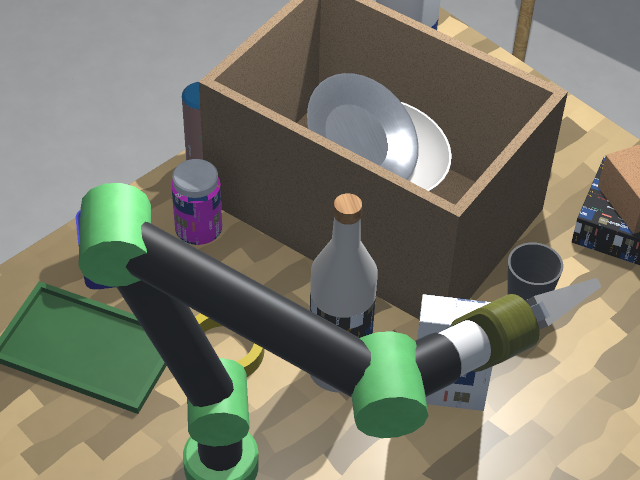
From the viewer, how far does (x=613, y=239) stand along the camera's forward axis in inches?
72.13

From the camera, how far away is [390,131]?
184.9 centimetres

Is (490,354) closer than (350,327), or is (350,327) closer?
(490,354)

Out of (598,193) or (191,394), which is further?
(598,193)

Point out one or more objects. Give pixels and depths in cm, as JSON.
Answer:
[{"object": "plate", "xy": [365, 121], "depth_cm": 183.8}, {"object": "cup", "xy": [533, 270], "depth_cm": 177.7}]

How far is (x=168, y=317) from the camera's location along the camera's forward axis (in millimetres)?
1369

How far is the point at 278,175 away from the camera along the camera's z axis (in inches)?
69.40

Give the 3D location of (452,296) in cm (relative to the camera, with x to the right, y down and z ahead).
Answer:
(16.4, 7.0, 173.0)

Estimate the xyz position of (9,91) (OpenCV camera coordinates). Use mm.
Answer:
(-654, -313, 2943)

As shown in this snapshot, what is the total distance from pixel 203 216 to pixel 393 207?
0.909 ft

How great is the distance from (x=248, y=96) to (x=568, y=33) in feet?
4.75

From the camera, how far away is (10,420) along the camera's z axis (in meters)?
1.67

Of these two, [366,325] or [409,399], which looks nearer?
[409,399]

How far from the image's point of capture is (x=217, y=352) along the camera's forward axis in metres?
1.74

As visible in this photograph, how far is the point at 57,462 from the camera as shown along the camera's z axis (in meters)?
1.63

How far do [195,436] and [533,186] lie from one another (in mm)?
583

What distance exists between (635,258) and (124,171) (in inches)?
49.78

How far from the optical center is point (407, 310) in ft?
5.85
